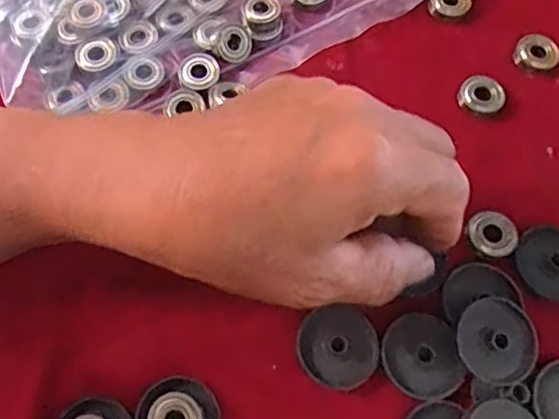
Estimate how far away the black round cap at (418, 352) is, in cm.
25.8
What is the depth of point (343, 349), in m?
0.261
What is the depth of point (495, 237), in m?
0.279
